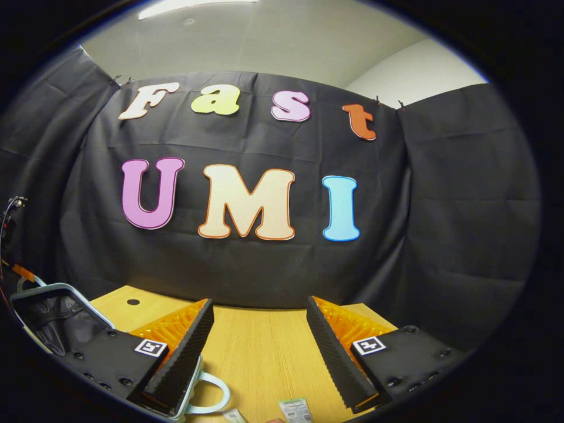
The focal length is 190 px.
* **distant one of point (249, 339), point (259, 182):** Point (259, 182)
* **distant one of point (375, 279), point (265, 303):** Point (375, 279)
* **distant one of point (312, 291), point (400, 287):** Point (400, 287)
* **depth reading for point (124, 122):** 56.8 cm
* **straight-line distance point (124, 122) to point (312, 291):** 127.9 cm
